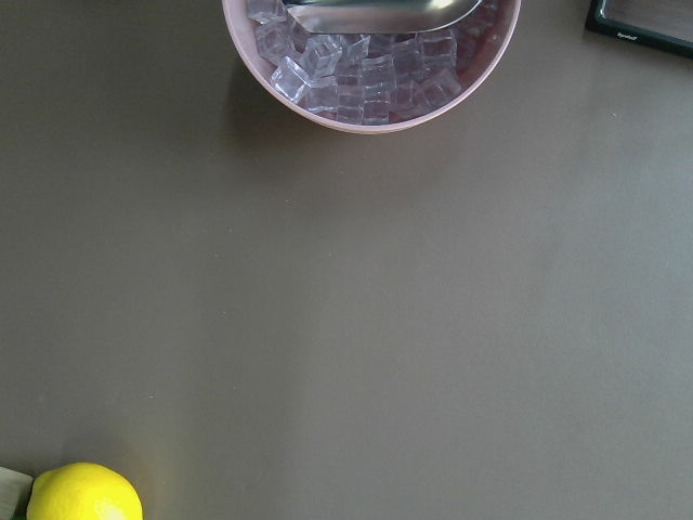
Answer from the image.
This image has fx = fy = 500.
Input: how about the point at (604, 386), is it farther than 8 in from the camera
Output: Yes
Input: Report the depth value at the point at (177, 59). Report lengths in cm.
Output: 43.1 cm
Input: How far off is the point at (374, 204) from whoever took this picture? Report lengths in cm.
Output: 42.7 cm
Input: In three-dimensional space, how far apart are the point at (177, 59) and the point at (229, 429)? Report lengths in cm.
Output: 32.1 cm
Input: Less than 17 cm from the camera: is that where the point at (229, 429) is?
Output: No
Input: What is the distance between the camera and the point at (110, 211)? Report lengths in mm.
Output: 430 mm
